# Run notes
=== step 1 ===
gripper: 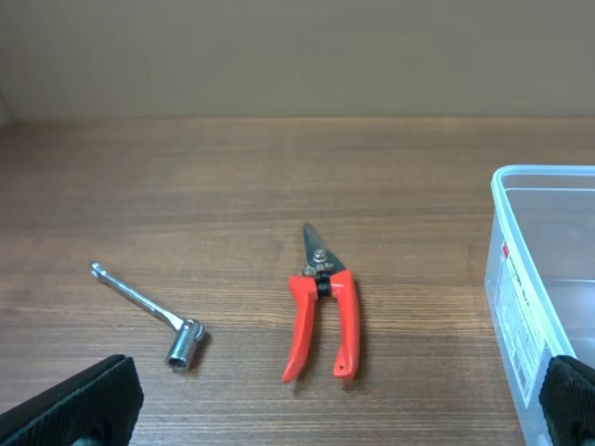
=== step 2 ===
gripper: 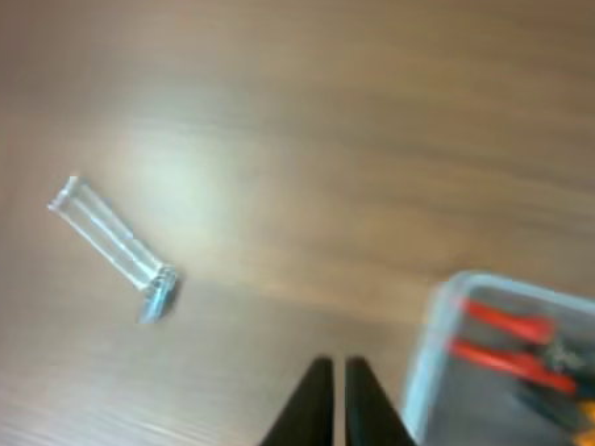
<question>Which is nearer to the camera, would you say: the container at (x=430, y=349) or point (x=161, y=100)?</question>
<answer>the container at (x=430, y=349)</answer>
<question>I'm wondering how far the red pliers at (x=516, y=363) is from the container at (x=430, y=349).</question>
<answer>roughly 2.8 inches</answer>
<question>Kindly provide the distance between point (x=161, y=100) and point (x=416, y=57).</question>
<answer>roughly 9.2 inches</answer>
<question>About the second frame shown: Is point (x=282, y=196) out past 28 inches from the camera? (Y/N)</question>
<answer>N</answer>
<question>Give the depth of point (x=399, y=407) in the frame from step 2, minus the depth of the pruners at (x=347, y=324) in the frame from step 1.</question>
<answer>2.0 inches</answer>
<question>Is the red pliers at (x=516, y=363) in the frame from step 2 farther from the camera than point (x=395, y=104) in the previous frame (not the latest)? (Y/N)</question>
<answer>N</answer>
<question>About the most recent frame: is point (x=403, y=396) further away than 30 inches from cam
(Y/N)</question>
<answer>N</answer>
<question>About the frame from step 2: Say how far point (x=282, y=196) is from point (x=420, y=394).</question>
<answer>roughly 8.0 inches</answer>
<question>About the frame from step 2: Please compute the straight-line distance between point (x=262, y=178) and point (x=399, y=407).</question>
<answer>roughly 8.9 inches</answer>
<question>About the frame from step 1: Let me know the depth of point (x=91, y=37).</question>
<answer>roughly 24.3 inches</answer>
